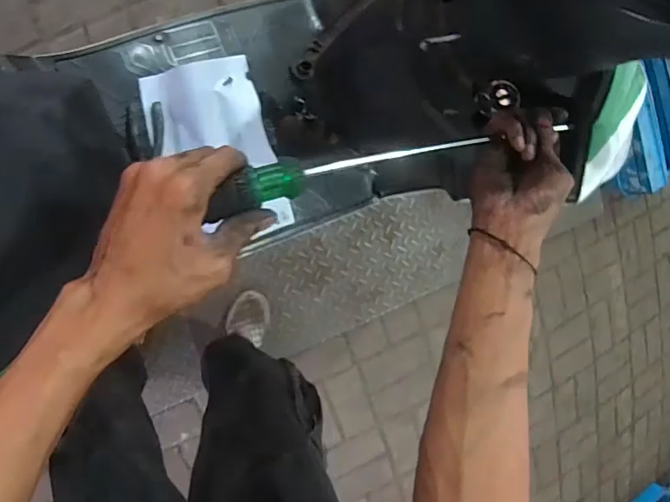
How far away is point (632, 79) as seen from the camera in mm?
476

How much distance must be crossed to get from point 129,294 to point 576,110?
41.2 cm

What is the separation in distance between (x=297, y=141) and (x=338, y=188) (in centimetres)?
11.7

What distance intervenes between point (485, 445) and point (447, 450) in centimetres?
2.7

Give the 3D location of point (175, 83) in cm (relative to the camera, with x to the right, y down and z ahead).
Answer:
(-24.4, -26.7, 78.2)

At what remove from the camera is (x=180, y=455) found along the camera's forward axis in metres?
1.301

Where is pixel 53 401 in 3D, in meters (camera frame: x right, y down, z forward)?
(-0.159, 0.080, 0.261)

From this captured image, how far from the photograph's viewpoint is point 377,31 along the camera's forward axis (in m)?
0.820

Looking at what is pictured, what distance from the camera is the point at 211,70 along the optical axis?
808 millimetres

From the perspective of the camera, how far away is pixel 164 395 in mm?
1266

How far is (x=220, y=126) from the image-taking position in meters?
0.813

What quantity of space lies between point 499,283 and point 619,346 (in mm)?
1751

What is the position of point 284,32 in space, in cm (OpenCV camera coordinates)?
(-8.5, -39.2, 89.4)

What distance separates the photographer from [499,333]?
375mm

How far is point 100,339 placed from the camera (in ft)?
0.934

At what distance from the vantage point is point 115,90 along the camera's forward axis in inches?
30.23
